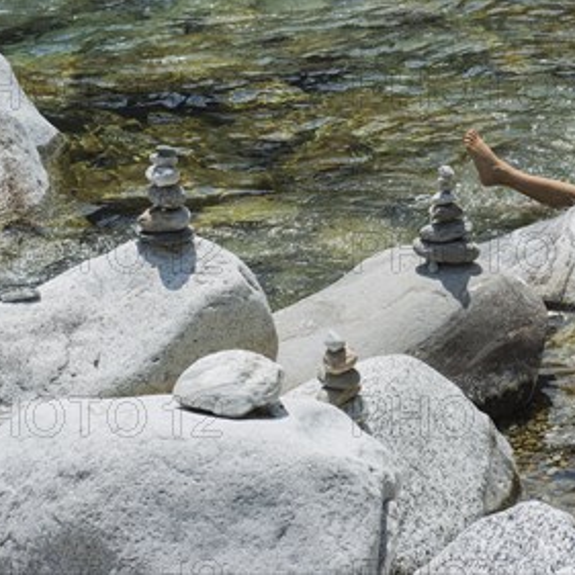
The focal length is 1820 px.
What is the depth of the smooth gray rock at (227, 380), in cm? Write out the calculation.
Edges: (173, 386), (282, 386)
Actual size: about 33.7 cm
Apparent size = 282 - 173 = 109 px
Distance from the camera = focal length * actual size / apparent size = 1820 * 33.7 / 109 = 562.7 cm
